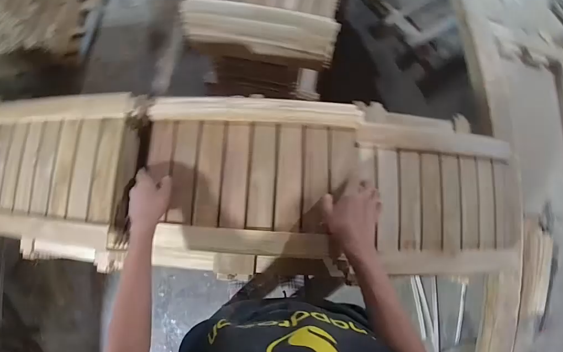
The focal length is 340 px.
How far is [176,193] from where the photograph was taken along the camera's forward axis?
62.6cm

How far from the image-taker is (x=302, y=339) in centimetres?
31.0

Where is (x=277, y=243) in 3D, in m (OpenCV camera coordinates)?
(-0.007, 0.121, 0.602)

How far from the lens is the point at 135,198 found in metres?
0.555

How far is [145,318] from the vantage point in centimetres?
42.7

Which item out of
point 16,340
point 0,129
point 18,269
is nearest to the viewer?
point 0,129

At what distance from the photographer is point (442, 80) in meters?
1.580

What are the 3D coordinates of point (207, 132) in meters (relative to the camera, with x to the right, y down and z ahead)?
(-0.143, -0.086, 0.651)

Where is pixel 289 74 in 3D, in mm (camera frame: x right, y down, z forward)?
(32, -336, 1097)

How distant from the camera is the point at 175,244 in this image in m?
0.593

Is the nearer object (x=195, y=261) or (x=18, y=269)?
(x=195, y=261)

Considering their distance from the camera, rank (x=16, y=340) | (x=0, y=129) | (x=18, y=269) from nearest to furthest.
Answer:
(x=0, y=129) → (x=16, y=340) → (x=18, y=269)

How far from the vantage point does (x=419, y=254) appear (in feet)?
2.078

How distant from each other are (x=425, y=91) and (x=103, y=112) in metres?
1.489

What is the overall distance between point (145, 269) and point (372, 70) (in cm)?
155.9

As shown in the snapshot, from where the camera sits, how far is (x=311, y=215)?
62.3 cm

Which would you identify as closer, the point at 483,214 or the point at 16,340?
the point at 483,214

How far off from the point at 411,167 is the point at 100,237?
624 millimetres

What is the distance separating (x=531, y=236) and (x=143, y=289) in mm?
977

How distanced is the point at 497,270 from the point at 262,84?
0.911 meters

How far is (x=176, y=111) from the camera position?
65.6cm

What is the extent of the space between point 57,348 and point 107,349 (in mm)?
1271
